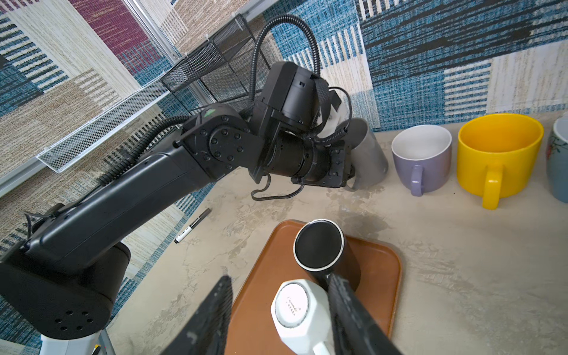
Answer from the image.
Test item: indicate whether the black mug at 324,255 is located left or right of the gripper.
Right.
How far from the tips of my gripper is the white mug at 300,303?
About 174 mm.
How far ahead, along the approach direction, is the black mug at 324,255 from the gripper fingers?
About 140 mm.
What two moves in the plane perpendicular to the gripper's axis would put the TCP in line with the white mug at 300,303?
26 mm to the right, then 149 mm down.
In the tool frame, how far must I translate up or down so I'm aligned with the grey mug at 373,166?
81 mm down.
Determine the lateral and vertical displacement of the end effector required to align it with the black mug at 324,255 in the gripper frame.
64 mm to the right, then 133 mm down.
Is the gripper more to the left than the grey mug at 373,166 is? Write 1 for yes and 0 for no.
1
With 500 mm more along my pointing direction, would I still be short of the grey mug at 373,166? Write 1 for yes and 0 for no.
0
